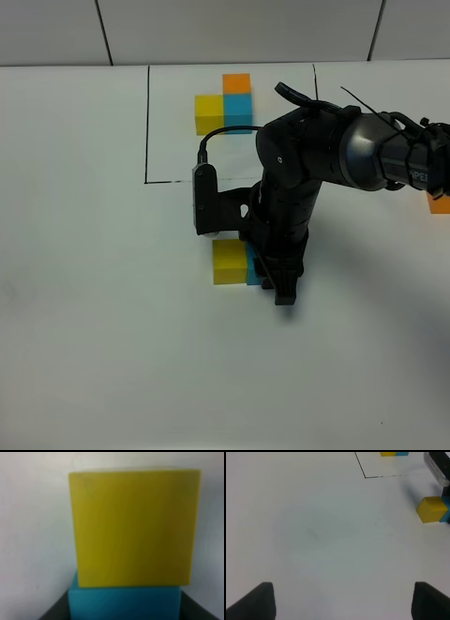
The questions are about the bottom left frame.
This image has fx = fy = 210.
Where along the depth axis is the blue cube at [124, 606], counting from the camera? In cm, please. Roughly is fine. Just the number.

9

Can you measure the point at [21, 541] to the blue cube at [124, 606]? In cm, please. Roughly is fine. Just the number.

6

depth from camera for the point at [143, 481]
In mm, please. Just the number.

71

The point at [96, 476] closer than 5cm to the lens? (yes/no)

no

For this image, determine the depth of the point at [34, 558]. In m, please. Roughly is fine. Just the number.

0.11

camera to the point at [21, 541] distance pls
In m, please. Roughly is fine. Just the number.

0.10

